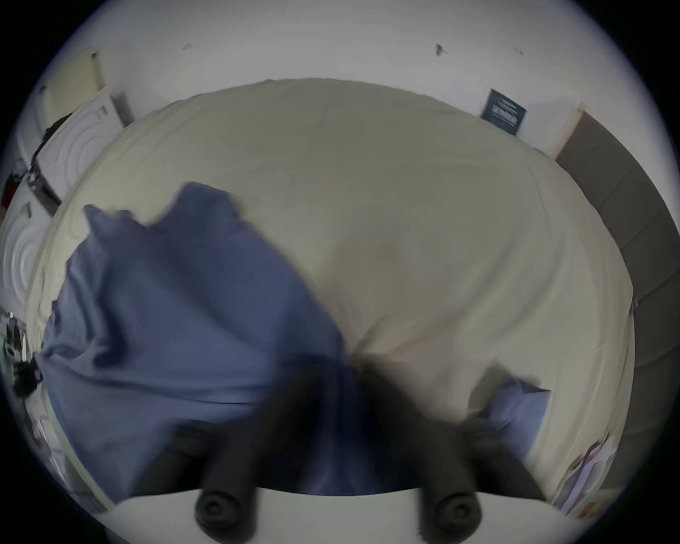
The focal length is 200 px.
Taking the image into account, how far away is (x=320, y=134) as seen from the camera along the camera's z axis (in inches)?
8.28

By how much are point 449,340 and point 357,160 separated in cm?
18.2

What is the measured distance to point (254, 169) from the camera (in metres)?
0.173

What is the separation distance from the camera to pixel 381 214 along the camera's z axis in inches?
6.00

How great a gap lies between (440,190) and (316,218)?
0.127m

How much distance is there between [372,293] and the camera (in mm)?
124

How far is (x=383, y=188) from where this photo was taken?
166 mm

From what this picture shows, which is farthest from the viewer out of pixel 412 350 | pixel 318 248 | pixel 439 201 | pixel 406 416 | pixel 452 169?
pixel 452 169

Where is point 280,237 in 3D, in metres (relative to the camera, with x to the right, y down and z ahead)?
(-0.043, -0.025, 0.138)

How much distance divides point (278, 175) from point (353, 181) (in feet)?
0.232

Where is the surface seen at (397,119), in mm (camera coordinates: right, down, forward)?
(92, -246, 256)

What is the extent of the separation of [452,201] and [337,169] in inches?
4.53

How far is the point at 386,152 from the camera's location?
198 millimetres

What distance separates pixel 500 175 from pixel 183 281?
15.37 inches

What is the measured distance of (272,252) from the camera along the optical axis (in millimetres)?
133

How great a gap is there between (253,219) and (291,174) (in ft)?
0.196

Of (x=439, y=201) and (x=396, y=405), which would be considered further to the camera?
(x=439, y=201)

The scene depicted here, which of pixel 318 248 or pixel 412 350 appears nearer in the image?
pixel 412 350

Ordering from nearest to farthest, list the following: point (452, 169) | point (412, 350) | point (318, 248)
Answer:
1. point (412, 350)
2. point (318, 248)
3. point (452, 169)

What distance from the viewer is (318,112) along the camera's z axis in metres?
0.252

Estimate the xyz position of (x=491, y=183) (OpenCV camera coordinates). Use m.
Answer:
(0.194, -0.114, 0.194)

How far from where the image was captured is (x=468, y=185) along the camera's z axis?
0.602ft

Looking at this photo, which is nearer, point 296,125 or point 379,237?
point 379,237
